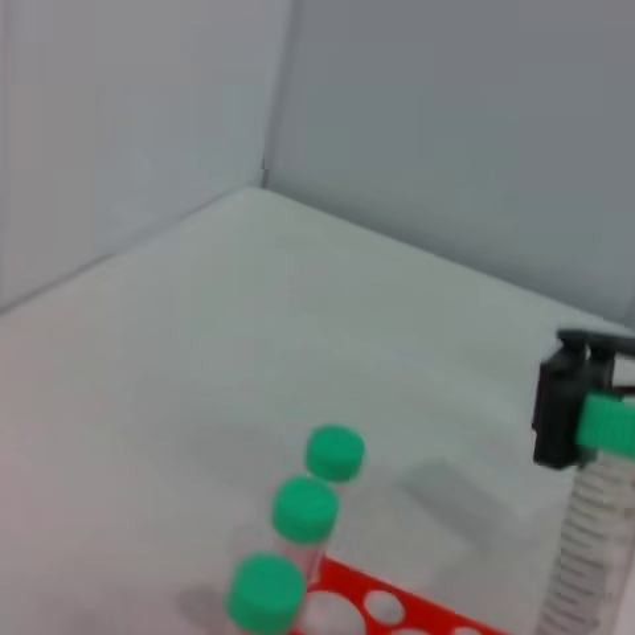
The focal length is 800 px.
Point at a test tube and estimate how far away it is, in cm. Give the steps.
Position in the image: (265, 595)
Endpoints: (228, 593), (304, 593)
Apparent span = 304 − 228 = 76 px
Real span ≈ 2.2 cm
Depth = focal length × real span ÷ apparent span = 800 × 2.2 ÷ 76 = 23.2 cm
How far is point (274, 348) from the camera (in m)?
0.559
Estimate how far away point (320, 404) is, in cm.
51.9
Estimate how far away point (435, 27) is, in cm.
72.5
